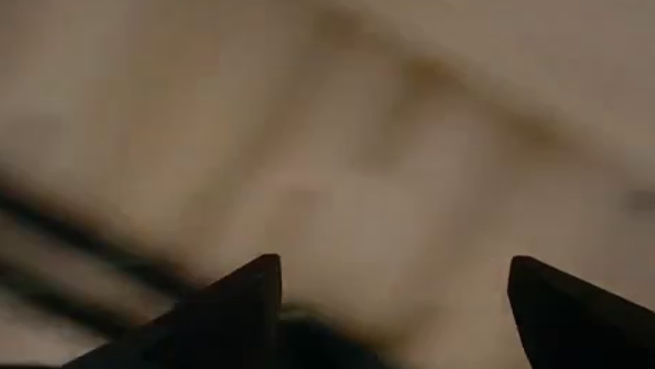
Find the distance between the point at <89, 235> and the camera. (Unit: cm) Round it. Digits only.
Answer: 34
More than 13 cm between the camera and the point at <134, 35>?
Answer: yep
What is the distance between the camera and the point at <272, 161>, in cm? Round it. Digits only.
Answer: 32
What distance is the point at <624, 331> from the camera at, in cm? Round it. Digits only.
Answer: 6
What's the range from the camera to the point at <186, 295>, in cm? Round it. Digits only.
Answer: 35
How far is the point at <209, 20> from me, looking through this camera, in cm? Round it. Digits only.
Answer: 30
